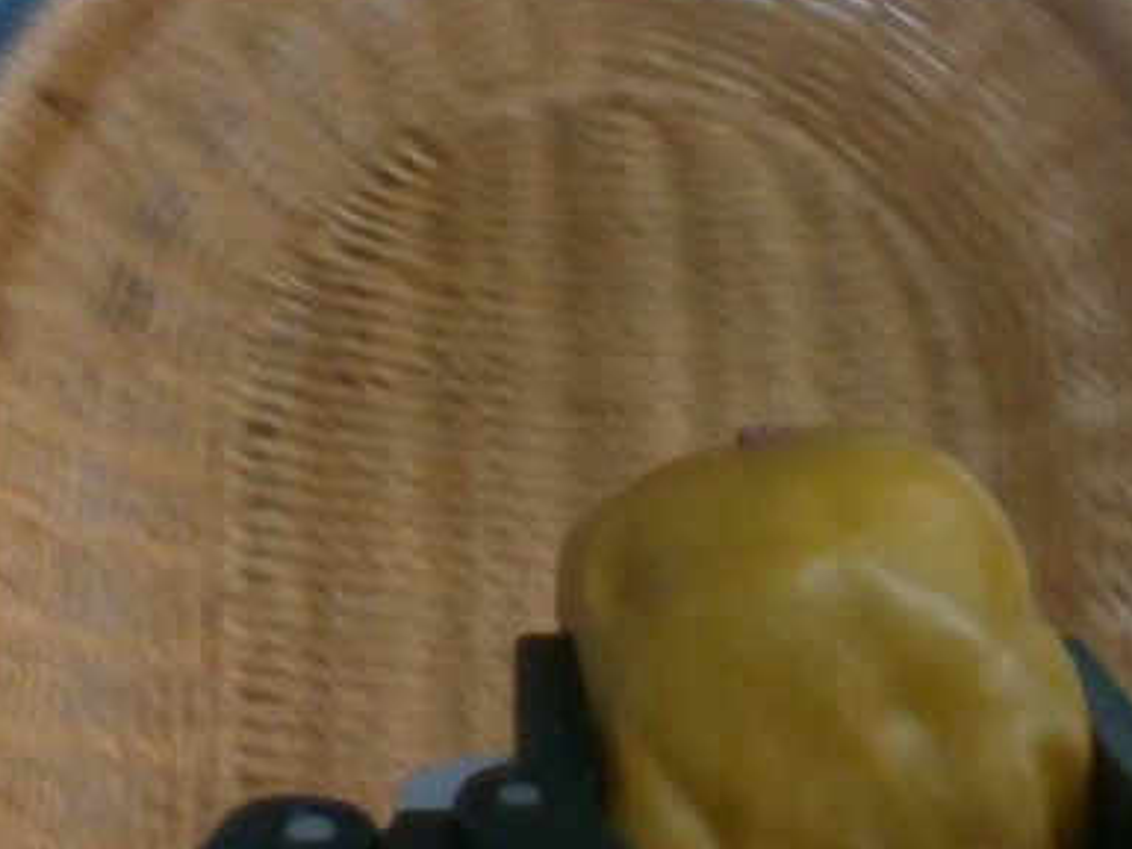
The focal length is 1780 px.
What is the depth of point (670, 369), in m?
0.41
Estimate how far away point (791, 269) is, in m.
0.41
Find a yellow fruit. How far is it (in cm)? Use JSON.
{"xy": [832, 685], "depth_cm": 14.8}
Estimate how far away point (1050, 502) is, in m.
0.38
